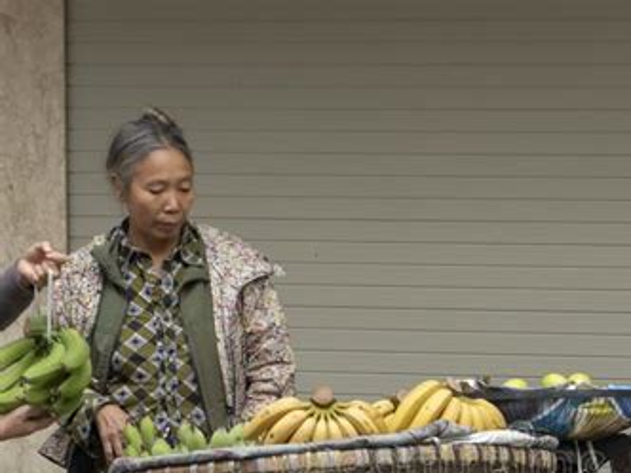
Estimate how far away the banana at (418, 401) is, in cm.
626.6
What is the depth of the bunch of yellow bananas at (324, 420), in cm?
618.8
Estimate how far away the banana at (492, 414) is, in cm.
630.9
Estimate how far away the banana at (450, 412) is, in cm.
621.5
